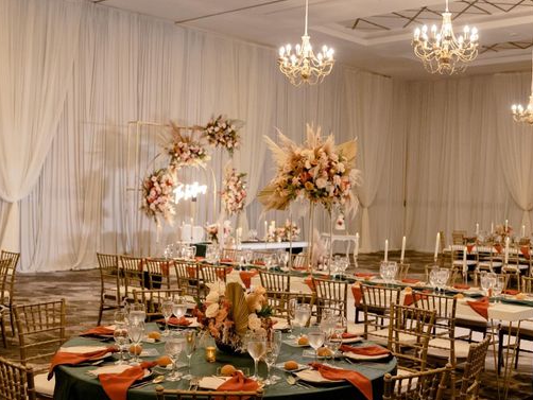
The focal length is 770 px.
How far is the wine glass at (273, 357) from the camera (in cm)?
354.1
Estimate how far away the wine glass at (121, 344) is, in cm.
376.4
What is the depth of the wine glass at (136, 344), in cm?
373.7
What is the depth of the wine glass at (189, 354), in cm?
379.7
